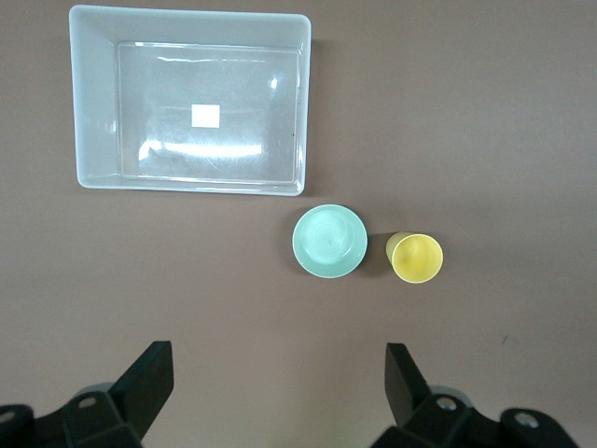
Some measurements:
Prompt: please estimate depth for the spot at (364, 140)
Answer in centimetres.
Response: The spot at (364, 140) sits 59.3 centimetres from the camera.

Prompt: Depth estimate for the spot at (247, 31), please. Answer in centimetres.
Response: Looking through the camera, the spot at (247, 31) is about 50.5 centimetres away.

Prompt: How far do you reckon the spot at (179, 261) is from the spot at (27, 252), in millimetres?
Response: The vector from the spot at (179, 261) to the spot at (27, 252) has a length of 259 millimetres.

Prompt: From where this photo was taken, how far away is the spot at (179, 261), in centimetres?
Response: Measured from the camera, the spot at (179, 261) is 61.7 centimetres away.

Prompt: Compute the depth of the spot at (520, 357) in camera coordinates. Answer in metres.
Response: The depth of the spot at (520, 357) is 0.648 metres.

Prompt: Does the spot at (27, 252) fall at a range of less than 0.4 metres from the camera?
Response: no

